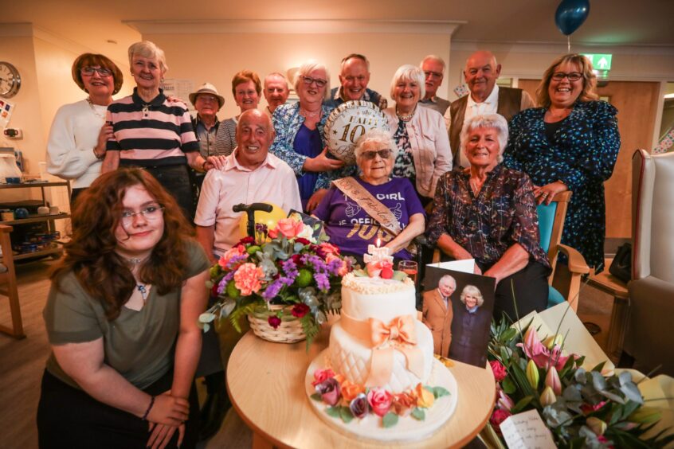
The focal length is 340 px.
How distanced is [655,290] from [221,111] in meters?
4.90

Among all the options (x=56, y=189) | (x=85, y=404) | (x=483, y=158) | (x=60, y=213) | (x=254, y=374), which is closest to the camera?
(x=254, y=374)

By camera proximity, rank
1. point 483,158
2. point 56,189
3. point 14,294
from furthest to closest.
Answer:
point 56,189 > point 14,294 > point 483,158

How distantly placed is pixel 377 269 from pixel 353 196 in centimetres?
107

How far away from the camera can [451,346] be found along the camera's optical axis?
3.26 ft

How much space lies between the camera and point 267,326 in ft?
3.49

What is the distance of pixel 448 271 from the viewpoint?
96 centimetres

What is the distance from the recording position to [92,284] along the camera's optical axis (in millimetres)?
1024

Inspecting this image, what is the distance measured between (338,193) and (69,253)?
1.32 m

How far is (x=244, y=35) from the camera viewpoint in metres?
4.48

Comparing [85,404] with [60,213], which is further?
[60,213]

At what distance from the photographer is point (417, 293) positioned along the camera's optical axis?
5.93 feet

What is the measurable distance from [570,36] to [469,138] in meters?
4.42

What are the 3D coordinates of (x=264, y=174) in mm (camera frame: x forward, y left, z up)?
(2006, 424, 293)

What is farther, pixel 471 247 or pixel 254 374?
pixel 471 247

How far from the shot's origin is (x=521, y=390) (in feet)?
3.38

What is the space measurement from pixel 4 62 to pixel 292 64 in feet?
12.7

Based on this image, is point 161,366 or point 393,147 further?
point 393,147

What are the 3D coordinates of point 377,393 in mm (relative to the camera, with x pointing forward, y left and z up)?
(739, -87, -367)

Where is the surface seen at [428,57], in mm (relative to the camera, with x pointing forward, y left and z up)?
(3021, -809, 1480)

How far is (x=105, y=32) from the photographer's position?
4719 mm

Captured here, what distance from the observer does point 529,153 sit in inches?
83.3

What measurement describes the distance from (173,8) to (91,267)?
414 cm
